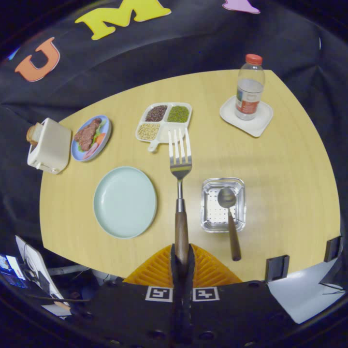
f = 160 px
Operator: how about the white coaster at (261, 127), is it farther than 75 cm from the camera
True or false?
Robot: False.
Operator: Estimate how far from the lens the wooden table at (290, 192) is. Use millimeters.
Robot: It's about 287 mm away.
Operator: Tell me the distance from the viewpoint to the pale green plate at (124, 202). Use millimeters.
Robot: It's roughly 394 mm from the lens.
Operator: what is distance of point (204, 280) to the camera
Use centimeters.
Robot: Estimated at 7.3 cm.
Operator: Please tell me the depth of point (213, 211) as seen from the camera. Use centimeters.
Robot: About 31.5 cm from the camera.
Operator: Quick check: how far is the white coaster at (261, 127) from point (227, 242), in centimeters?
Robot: About 34.3 cm, straight-line.
